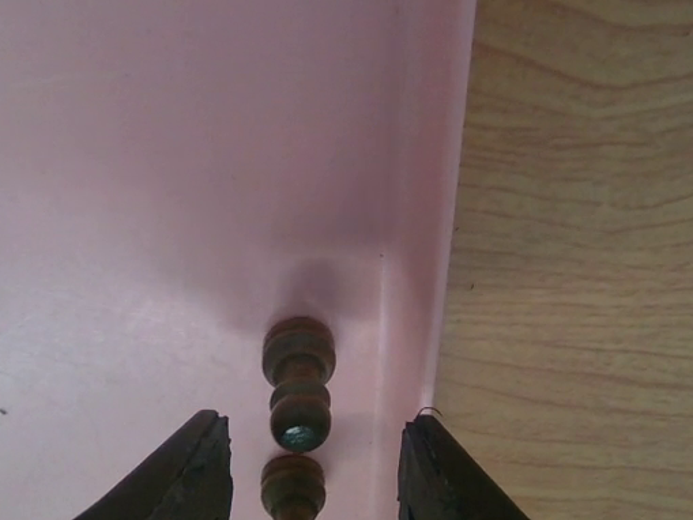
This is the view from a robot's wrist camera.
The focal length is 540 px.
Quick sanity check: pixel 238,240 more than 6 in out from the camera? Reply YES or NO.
NO
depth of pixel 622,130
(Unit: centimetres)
The depth is 10.8 cm.
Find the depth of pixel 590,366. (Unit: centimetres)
It's about 13.2 cm away.
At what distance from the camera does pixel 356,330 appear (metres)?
About 0.117 m.
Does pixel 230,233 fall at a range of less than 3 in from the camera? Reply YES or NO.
NO
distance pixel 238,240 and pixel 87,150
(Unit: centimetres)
Close to 3.2 cm.
